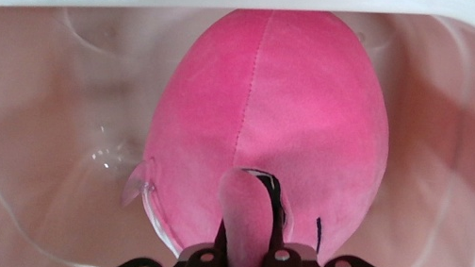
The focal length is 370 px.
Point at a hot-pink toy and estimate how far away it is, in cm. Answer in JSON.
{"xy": [273, 94], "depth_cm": 16.9}
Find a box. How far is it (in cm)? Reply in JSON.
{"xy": [77, 52], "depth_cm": 30.0}
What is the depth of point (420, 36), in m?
0.269
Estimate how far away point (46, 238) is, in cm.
28.6
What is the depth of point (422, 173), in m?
0.264
